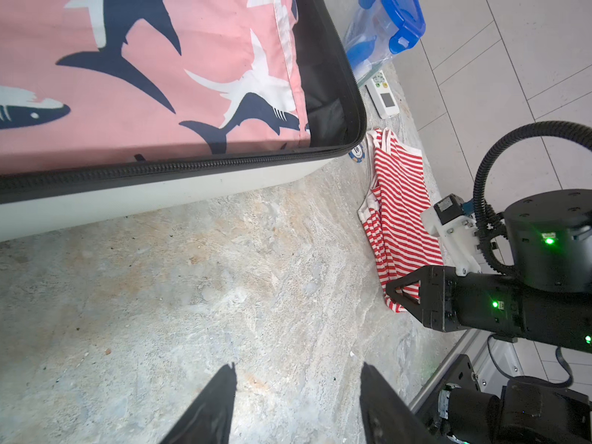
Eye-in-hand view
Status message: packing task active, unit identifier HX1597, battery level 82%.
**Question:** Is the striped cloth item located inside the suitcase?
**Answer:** No, the striped cloth item is lying outside the suitcase.

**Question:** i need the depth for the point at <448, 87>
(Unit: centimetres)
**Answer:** 57.1 cm

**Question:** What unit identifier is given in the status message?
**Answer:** The unit identifier given is HX1597.

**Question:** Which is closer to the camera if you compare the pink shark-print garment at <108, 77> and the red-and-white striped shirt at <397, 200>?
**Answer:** the pink shark-print garment

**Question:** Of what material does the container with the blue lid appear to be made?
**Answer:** Clear plastic

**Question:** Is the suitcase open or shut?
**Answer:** The suitcase is open.

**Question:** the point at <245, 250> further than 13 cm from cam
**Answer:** yes

